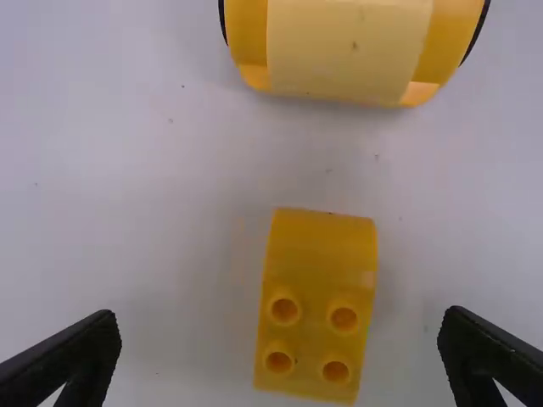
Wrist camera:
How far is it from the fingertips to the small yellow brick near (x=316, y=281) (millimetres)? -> It measures 18 mm.
